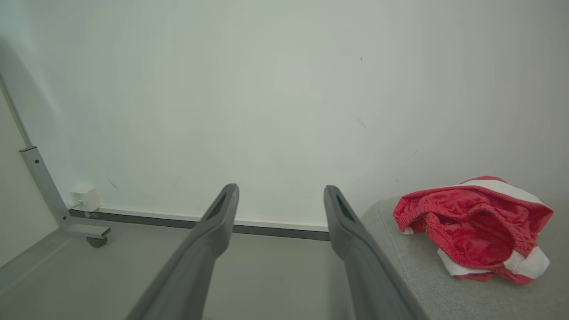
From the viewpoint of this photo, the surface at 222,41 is 55.9 cm away.
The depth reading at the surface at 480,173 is 60.0 cm.
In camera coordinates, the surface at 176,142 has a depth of 71.0 cm.
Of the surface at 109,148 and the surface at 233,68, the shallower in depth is the surface at 233,68.
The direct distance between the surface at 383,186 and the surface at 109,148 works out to 95.1 cm.
